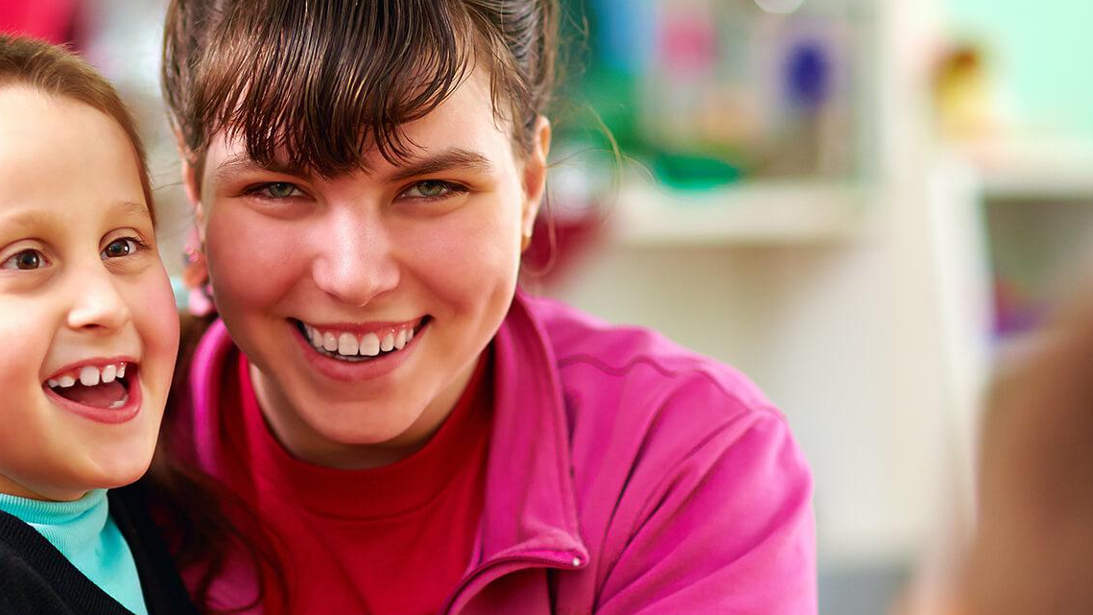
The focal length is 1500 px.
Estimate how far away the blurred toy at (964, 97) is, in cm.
253.9
